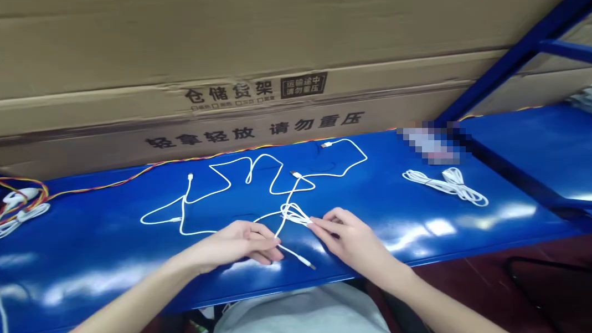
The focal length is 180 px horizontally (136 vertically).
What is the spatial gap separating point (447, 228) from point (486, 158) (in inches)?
12.64

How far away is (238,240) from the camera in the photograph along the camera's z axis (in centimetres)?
22.9

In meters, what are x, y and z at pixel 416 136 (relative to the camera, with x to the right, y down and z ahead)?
(0.309, -0.101, 0.506)

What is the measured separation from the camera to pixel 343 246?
0.264 metres

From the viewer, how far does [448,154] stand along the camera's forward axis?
0.462 meters

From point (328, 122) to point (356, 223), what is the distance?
0.310 meters

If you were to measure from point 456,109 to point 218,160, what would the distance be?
0.608 metres

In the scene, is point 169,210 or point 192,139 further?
point 192,139

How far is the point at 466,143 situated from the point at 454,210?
299 mm

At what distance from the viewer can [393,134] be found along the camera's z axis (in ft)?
1.755

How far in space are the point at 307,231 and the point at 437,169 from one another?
36.3 centimetres

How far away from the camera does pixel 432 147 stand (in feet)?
1.580

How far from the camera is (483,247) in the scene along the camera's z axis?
0.332m

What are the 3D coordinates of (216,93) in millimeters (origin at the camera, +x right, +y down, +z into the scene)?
(-132, -157, 283)

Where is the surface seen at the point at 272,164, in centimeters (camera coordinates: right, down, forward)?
(-6.1, -0.5, 42.8)

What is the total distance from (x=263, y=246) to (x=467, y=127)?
2.200ft

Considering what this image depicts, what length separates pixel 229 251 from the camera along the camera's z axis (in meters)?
0.215

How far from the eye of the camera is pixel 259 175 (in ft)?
1.323

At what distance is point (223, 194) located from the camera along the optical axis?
364 millimetres
